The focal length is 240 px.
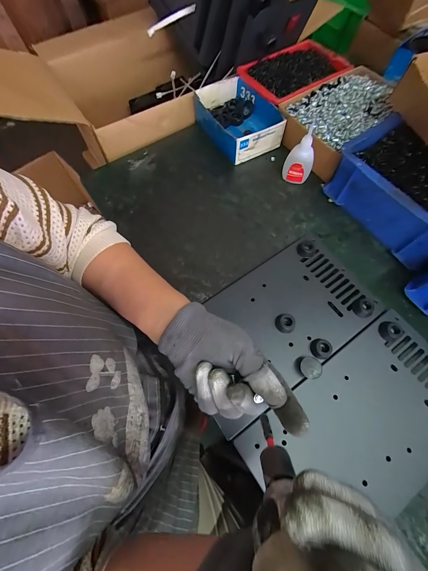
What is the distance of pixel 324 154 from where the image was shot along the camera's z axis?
1.286 ft

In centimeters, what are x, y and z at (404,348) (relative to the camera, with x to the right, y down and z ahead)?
(24.0, 7.9, 30.3)

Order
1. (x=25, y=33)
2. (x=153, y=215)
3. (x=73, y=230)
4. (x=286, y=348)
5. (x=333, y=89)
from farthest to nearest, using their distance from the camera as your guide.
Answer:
(x=25, y=33), (x=333, y=89), (x=153, y=215), (x=286, y=348), (x=73, y=230)

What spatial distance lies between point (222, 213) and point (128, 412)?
0.316m

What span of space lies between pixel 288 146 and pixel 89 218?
1.226 feet

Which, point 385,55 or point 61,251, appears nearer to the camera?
point 61,251

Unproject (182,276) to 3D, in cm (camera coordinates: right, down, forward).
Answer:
(-4.7, -1.3, 36.2)

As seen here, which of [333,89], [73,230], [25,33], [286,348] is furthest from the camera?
[25,33]

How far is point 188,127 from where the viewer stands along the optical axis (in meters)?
0.488

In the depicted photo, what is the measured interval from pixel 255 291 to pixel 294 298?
5.3 centimetres

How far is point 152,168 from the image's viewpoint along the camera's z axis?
17.76 inches

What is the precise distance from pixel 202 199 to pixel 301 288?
0.224m

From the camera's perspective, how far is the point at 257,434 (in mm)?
271

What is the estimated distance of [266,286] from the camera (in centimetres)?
33.8

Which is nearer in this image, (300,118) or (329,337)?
(329,337)

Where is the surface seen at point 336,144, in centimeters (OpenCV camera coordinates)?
(19.7, -22.8, 38.8)

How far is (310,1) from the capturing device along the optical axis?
44.6 centimetres

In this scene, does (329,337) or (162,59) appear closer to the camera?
(329,337)

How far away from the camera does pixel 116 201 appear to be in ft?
1.345

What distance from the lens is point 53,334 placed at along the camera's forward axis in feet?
0.630

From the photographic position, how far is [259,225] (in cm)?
39.5

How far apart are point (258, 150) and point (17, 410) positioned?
1.597 ft

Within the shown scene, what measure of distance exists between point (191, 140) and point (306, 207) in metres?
0.264
